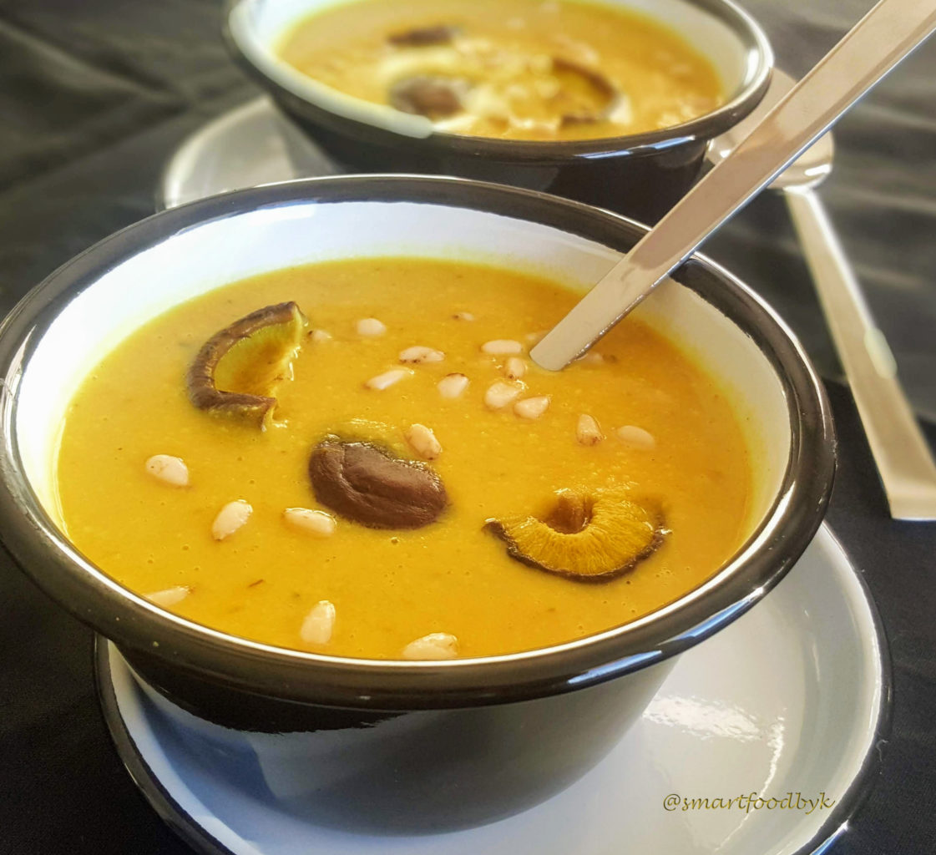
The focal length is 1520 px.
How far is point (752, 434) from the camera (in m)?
0.242
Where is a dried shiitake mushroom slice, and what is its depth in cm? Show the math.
Pixel: (582, 534)
Opposite edges: (488, 529), (663, 531)
Size in pixels = √((663 - 488)² + (531 - 529)²) = 175 px
Actual size ≈ 2.6 cm
Distance = focal length · actual size / size in pixels = 1520 · 2.6 / 175 = 22.6 cm
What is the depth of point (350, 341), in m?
0.266
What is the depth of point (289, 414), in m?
0.247
